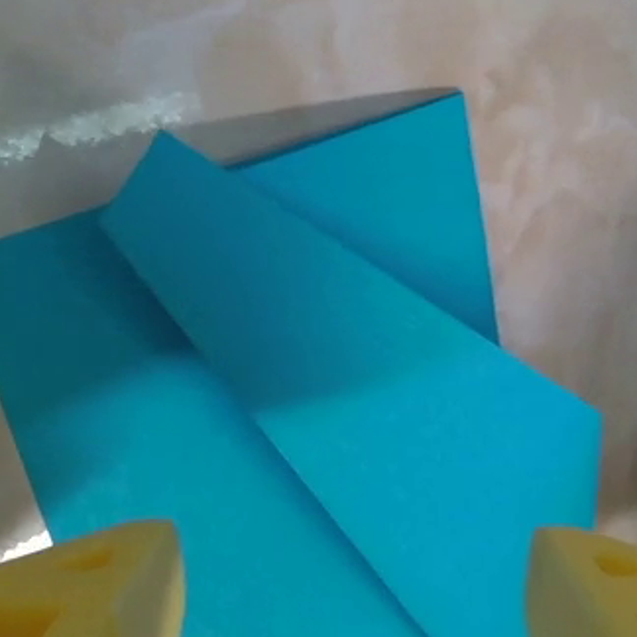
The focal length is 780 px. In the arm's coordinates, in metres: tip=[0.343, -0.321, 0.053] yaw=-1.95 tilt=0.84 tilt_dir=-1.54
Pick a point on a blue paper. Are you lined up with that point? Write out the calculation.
Blue paper: pixel (307, 325)
Where the gripper would land if lowered straight down: (198, 480)
Gap right in the image: about 0.013 m
Gap up in the image: about 0.024 m
Image right, in the arm's axes = (cos(yaw), sin(yaw)) = (cos(-1.95), sin(-1.95)) = (-0.370, -0.929)
Image up, in the arm's axes = (-sin(yaw), cos(yaw)) = (0.929, -0.370)
Move = gap right * image right + gap up * image up = 0.013 * (-0.370, -0.929) + 0.024 * (0.929, -0.370) = (0.017, -0.021) m
Goal = tip + move = (0.343, -0.321) + (0.017, -0.021) = (0.360, -0.342) m
Length of the move = sqrt(0.017^2 + (-0.021)^2) = 0.027 m
Lined up (within 0.02 m)? 0.027 >= 0.02, so no
